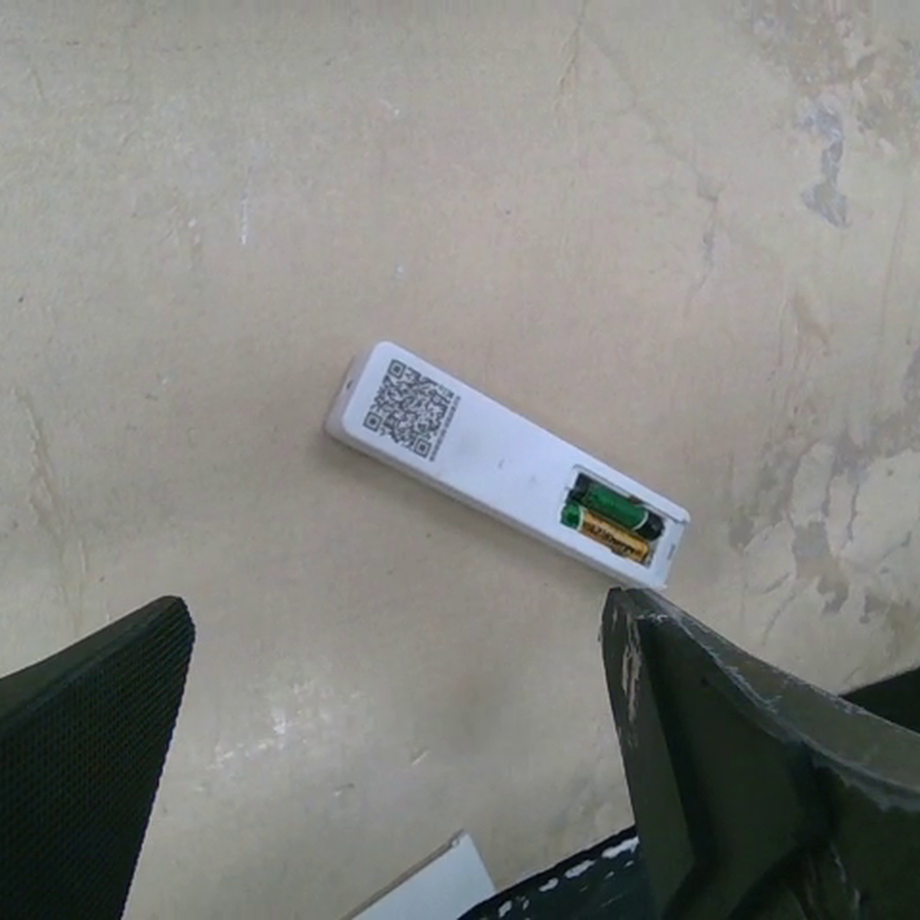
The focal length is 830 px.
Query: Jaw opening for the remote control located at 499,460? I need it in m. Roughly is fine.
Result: Looks like 0.04 m.
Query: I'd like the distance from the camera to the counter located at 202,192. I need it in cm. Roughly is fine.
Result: It's 27 cm away.
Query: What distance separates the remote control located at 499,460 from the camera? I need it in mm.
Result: It's about 292 mm away.
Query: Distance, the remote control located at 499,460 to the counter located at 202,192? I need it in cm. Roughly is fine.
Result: Estimated: 13 cm.
